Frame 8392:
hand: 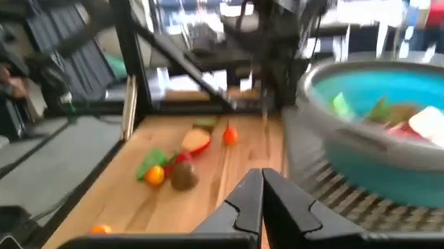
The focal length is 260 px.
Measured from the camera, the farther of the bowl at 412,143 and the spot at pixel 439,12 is the spot at pixel 439,12.
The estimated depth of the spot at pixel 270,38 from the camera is 43.3 cm.
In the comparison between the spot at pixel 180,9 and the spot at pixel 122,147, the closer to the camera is the spot at pixel 122,147.
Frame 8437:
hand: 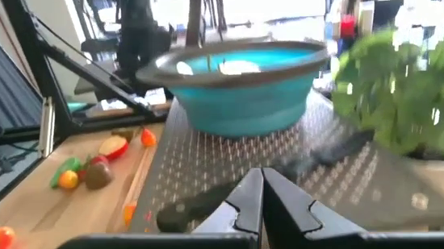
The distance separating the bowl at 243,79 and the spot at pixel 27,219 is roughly 42.5 cm.
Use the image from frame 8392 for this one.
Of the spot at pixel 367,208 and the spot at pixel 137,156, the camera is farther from the spot at pixel 137,156.
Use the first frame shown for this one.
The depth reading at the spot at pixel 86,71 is 298.2 cm.
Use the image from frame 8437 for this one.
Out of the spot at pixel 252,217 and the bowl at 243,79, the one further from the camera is the bowl at 243,79.
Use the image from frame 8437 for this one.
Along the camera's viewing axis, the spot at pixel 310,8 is 333.6 cm out.
